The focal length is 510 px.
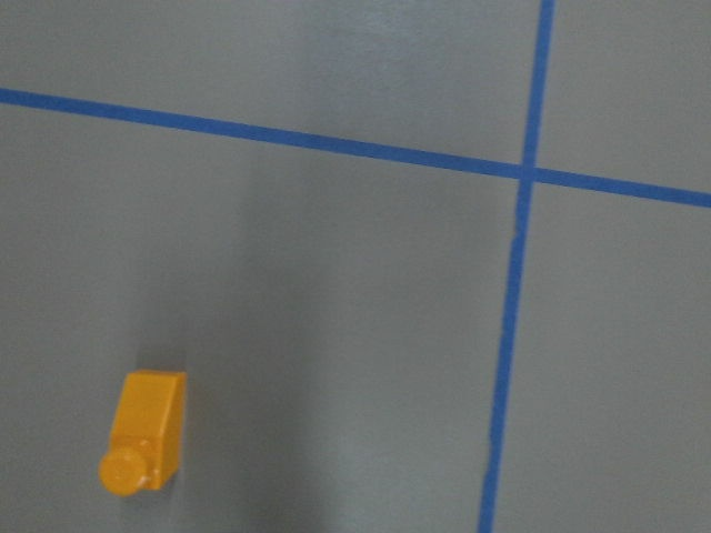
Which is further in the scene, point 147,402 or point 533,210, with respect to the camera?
point 533,210

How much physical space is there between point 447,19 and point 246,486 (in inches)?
13.09

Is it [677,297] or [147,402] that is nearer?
[147,402]

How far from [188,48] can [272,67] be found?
0.187 feet

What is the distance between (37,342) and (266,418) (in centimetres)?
15.4

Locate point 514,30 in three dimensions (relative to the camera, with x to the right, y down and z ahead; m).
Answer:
(0.106, -0.157, 0.343)

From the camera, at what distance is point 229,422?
0.328m

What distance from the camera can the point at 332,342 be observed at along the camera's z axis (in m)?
0.332

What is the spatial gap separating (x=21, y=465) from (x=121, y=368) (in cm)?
8.7

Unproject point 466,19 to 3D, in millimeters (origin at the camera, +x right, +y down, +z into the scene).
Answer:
(73, -164, 343)

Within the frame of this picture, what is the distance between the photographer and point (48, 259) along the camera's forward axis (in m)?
0.330

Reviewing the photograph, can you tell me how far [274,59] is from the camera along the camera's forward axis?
1.113ft

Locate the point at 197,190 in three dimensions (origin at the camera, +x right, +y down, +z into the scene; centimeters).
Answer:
(-10.4, -4.8, 33.4)

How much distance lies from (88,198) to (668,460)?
41.3cm

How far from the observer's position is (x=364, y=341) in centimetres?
33.2

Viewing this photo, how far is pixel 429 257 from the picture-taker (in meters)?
0.335

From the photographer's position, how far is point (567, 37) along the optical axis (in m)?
0.344

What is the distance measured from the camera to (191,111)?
336 mm

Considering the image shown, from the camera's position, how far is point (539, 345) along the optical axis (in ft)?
1.095

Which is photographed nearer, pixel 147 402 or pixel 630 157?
pixel 147 402

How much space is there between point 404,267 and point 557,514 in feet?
0.611
